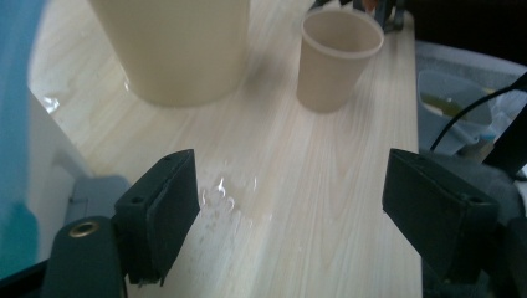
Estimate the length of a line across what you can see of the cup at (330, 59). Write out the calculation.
True size ≈ 6.1 cm
Edges: (299, 57), (367, 63)
Size in the image = √((367 − 299)² + (63 − 57)²) = 68 px
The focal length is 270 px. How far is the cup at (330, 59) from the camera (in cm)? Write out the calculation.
Distance = focal length × true size ÷ size in the image = 270 × 6.1 ÷ 68 = 24.2 cm
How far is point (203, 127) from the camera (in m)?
0.266
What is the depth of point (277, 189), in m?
0.235
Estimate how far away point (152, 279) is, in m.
0.066
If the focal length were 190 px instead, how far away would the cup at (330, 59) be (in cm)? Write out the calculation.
Distance = focal length × true size ÷ size in the image = 190 × 6.1 ÷ 68 = 17.0 cm
